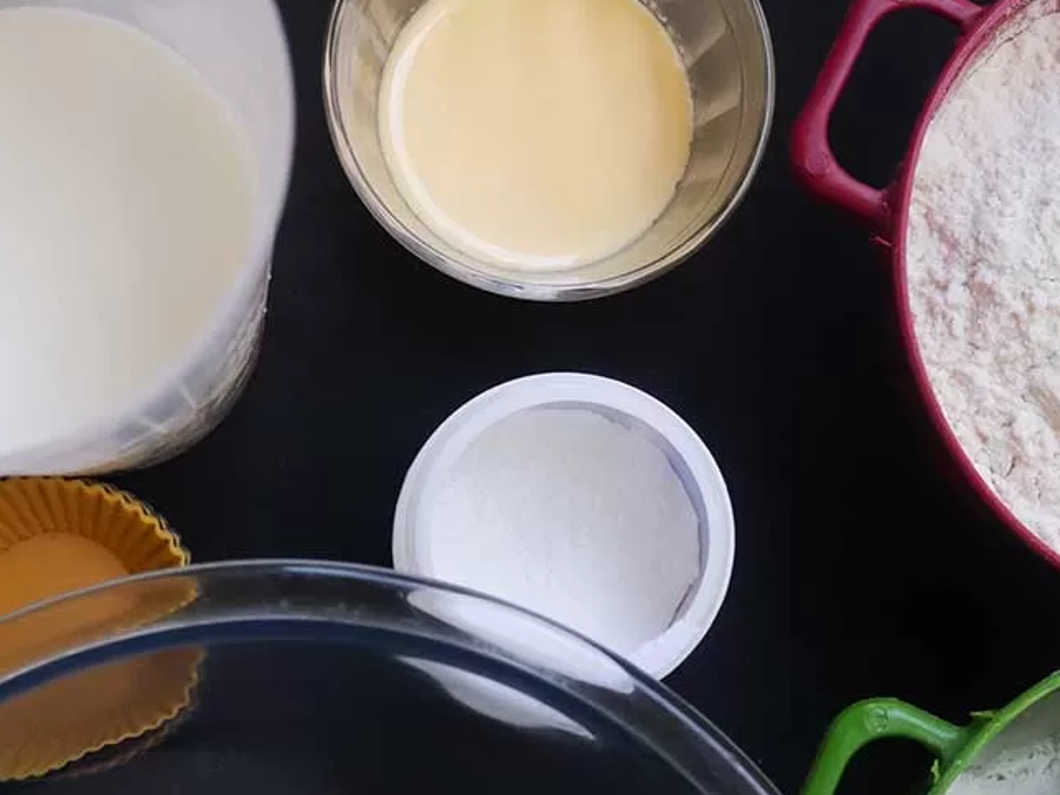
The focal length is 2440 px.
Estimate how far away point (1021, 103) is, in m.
0.44
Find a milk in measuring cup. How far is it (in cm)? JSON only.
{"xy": [25, 228], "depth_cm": 42.8}
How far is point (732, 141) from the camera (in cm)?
44.5
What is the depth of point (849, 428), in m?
0.47
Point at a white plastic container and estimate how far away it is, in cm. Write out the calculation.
Pixel: (622, 414)
Edge pixels: (432, 437), (732, 553)
Span in the image = √((732 - 432)² + (553 - 437)²) = 322 px
Physical span ≈ 5.8 cm
Distance = focal length × physical span / span in the image = 2440 × 5.8 / 322 = 44.0 cm
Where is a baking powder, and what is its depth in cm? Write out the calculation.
Pixel: (571, 525)
Edge pixels: (445, 475), (699, 574)
Span in the image = √((699 - 445)² + (574 - 475)²) = 273 px
Physical span ≈ 5.0 cm
Distance = focal length × physical span / span in the image = 2440 × 5.0 / 273 = 44.7 cm
